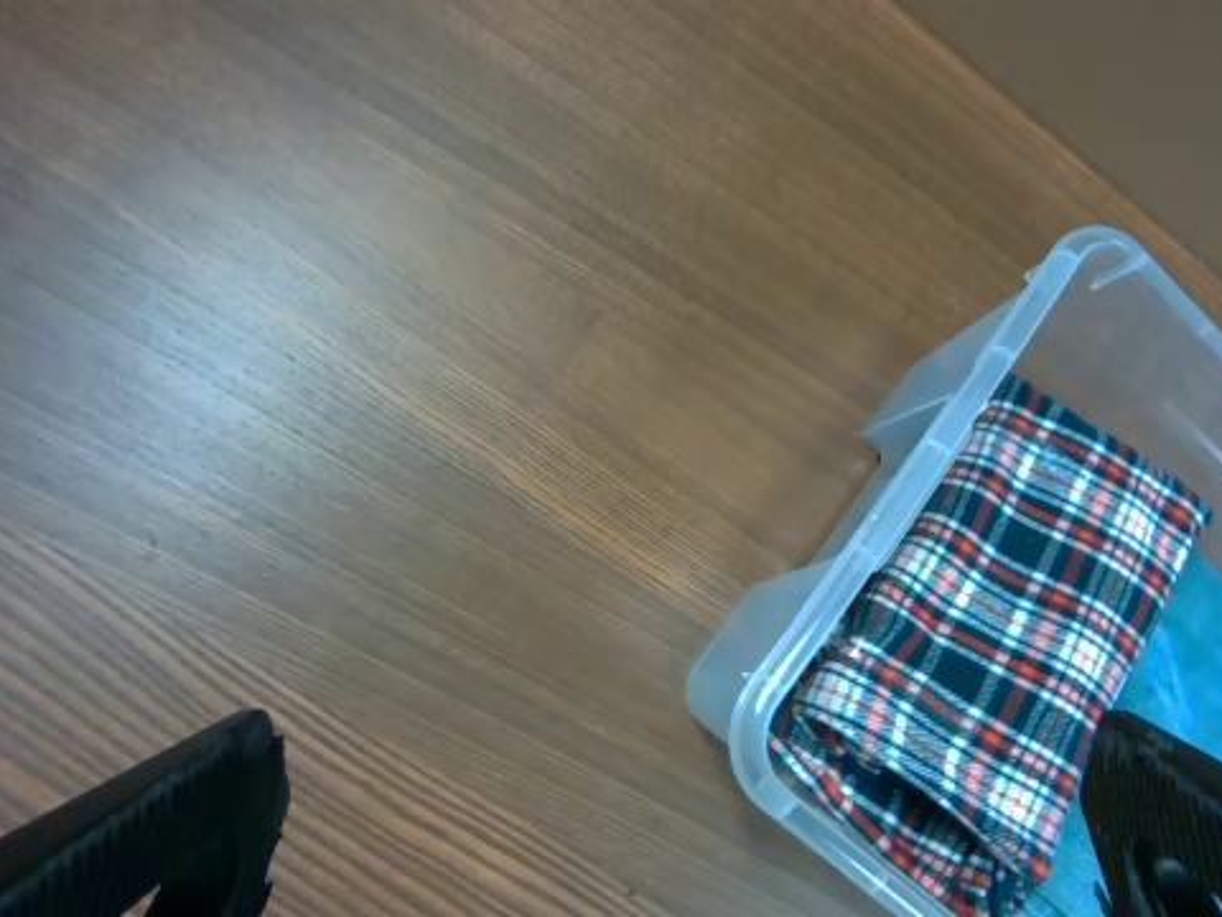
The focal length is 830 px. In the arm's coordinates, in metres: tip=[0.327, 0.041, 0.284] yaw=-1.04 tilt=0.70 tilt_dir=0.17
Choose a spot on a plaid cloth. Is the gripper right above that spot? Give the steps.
Plaid cloth: at (953, 696)
Where the gripper would land: (499, 650)
Error right in the picture ≈ 0.192 m
Error up in the picture ≈ -0.017 m
Picture right, in the arm's axes = (cos(yaw), sin(yaw)) = (cos(-1.04), sin(-1.04)) = (0.506, -0.862)
Picture up, in the arm's axes = (-sin(yaw), cos(yaw)) = (0.862, 0.506)
Move = error right × picture right + error up × picture up = 0.192 × (0.506, -0.862) + (-0.017) × (0.862, 0.506) = (0.082, -0.174) m
Target = tip + move = (0.327, 0.041) + (0.082, -0.174) = (0.409, -0.133) m
Distance to move = √(0.082² + (-0.174)²) = 0.192 m
Lined up (within 0.02 m)? 0.192 ≥ 0.02, so no
